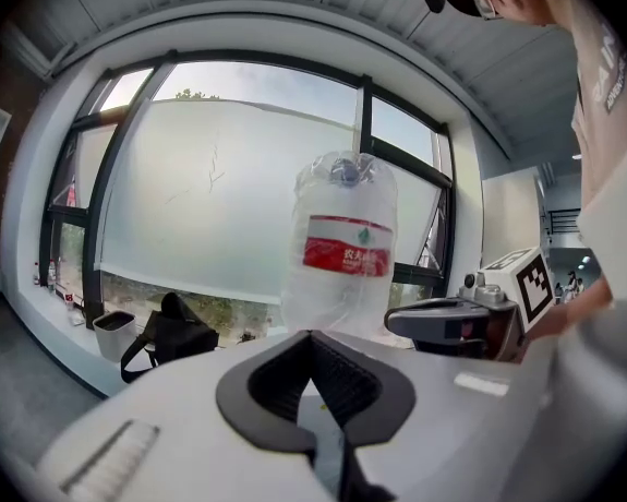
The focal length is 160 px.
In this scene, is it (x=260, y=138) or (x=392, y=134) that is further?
(x=392, y=134)

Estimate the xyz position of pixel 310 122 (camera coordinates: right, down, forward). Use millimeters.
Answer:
(-20, -863, 946)

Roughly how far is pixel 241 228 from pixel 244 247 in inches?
4.18

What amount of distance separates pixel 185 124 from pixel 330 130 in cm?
97.8

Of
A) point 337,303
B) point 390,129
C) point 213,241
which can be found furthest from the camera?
point 390,129

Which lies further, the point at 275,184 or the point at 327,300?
the point at 275,184

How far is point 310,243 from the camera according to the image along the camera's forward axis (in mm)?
311

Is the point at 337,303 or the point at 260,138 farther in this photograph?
the point at 260,138

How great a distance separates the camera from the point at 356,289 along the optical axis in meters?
0.289

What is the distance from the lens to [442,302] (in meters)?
0.168

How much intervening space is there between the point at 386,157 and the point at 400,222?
0.487 metres

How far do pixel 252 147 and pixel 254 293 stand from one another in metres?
0.869

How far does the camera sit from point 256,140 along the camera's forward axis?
0.873 meters

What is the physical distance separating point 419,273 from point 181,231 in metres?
1.576

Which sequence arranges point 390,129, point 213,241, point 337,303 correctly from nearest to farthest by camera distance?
point 337,303
point 213,241
point 390,129

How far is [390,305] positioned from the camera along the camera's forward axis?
1.193 m

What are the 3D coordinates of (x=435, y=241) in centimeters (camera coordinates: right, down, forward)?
(108.2, -8.4, 126.8)

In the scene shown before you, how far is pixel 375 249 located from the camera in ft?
0.983

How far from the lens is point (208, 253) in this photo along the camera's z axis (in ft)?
2.749

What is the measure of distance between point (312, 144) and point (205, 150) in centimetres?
66.8

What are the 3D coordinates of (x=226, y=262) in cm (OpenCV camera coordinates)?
(-49.1, 6.4, 86.2)

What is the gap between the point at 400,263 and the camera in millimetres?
1019

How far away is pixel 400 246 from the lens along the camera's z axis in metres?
1.184
